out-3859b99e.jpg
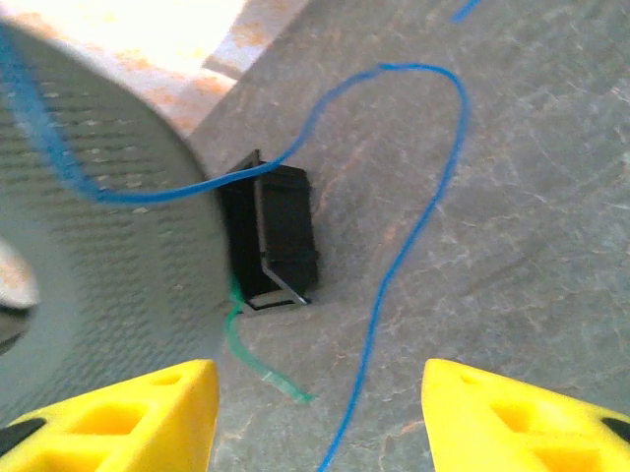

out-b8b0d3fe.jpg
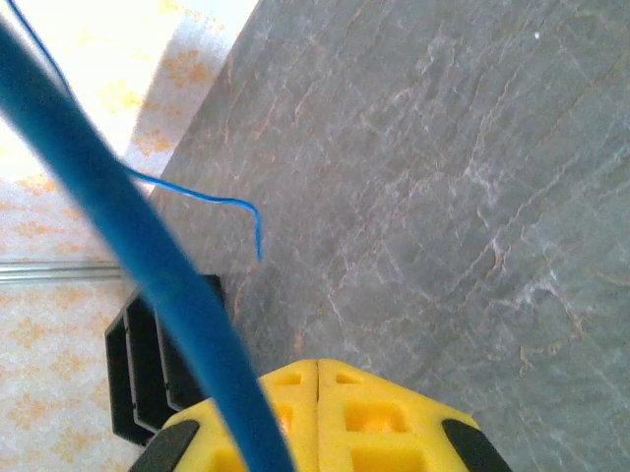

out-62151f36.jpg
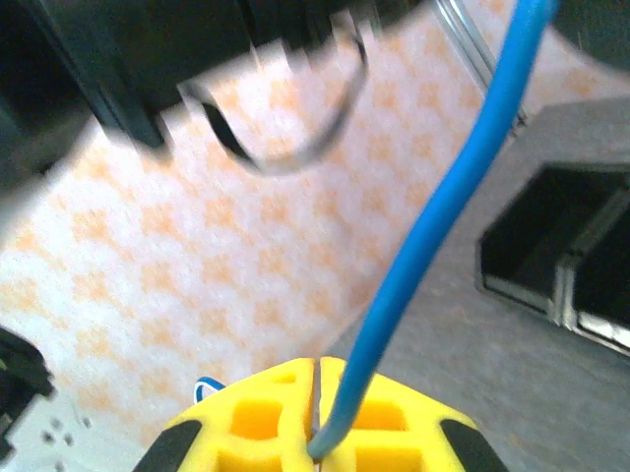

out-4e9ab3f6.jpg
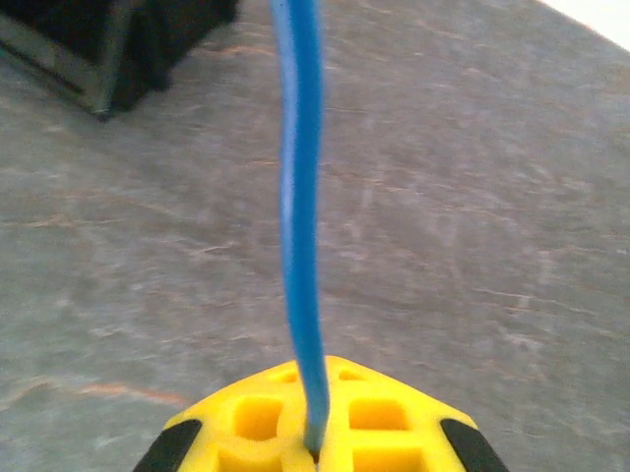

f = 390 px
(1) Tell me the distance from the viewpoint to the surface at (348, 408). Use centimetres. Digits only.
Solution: 7.0
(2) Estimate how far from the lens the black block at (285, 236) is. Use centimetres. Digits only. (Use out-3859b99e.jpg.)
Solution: 44.0
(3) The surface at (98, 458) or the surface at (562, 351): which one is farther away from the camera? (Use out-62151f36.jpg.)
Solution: surface at (562, 351)
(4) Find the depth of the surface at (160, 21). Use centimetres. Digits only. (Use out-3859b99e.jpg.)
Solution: 52.7
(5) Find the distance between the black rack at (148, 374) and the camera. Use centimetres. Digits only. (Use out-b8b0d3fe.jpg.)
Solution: 45.2
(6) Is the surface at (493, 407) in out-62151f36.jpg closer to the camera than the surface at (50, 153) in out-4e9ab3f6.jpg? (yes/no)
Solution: no
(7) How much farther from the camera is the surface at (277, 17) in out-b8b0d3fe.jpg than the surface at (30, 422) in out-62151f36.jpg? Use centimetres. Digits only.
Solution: 10.7
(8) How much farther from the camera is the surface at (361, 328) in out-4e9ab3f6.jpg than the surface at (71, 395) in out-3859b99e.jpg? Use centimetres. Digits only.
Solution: 9.1
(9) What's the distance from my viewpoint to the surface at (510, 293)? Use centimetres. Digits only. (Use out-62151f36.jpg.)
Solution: 44.2
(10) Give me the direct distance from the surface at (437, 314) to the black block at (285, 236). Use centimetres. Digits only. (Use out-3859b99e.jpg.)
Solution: 18.8
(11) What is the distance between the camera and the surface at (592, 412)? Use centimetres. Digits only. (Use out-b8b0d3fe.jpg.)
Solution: 17.3
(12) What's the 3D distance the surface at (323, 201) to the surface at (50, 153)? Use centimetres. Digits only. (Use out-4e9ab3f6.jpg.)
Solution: 18.3
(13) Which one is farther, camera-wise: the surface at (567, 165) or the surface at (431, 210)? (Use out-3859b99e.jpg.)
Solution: surface at (431, 210)
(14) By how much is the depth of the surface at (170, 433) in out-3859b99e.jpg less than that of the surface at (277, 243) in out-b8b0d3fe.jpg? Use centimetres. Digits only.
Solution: 30.1
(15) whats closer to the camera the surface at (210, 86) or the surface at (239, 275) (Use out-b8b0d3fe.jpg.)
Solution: surface at (239, 275)
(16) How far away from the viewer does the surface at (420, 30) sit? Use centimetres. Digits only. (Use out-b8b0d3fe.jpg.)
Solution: 24.9
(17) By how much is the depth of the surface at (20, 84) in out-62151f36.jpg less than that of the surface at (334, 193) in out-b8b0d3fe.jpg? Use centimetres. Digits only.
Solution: 19.5
